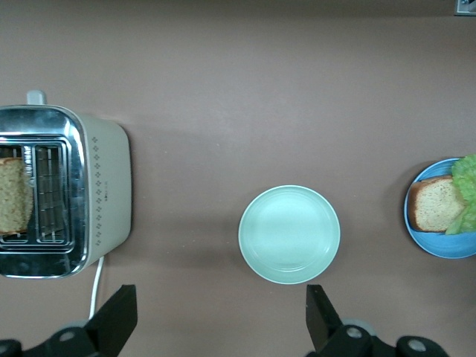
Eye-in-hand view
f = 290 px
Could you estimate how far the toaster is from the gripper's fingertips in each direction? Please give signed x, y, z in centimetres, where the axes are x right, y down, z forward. -22.1, -9.8, 23.7
